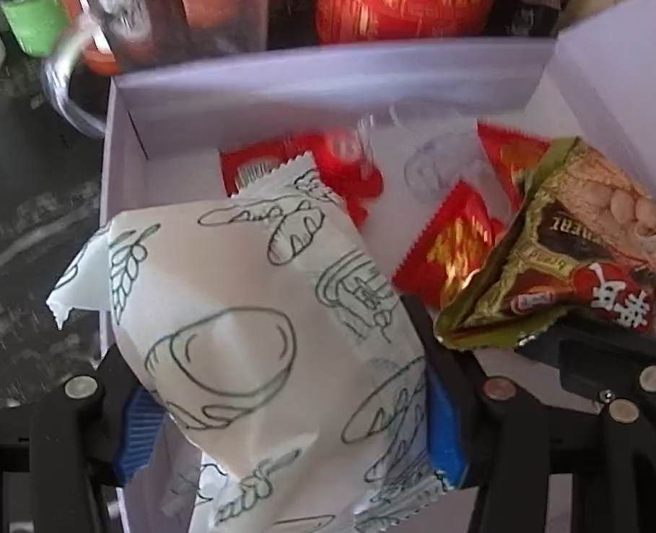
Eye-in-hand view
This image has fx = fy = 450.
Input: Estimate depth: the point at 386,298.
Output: That's 0.103 meters.
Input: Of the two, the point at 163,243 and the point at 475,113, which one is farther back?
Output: It would be the point at 475,113.
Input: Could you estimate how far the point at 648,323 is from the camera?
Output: Around 0.103 meters.
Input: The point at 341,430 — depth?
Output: Its depth is about 0.089 meters.
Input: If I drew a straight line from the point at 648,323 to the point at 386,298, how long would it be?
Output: Around 0.079 meters.
